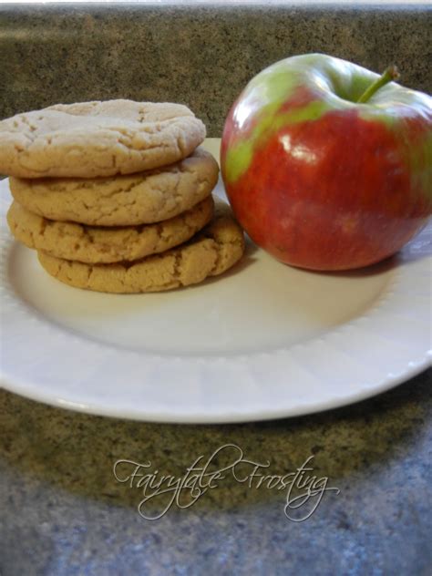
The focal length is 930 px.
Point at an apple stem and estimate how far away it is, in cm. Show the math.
Position in the image: (380, 83)
Endpoints: (357, 102), (396, 68)
Size in pixels = √((396 − 357)² + (102 − 68)²) = 52 px
True size ≈ 1.9 cm
Distance from the camera = focal length × true size ÷ size in pixels = 930 × 1.9 ÷ 52 = 34.0 cm
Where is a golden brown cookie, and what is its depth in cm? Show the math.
Position in the image: (160, 266)
Endpoints: (55, 277), (242, 244)
Size in pixels = √((242 − 55)² + (277 − 244)²) = 190 px
True size ≈ 7.0 cm
Distance from the camera = focal length × true size ÷ size in pixels = 930 × 7.0 ÷ 190 = 34.3 cm
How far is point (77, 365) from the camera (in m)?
0.293
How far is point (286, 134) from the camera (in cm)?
32.6
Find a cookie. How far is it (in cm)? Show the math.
Position in the image: (120, 193)
Endpoints: (15, 199), (215, 184)
Size in pixels = √((215 − 15)² + (199 − 184)²) = 201 px
True size ≈ 7.0 cm
Distance from the camera = focal length × true size ÷ size in pixels = 930 × 7.0 ÷ 201 = 32.4 cm
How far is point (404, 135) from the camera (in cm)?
32.0
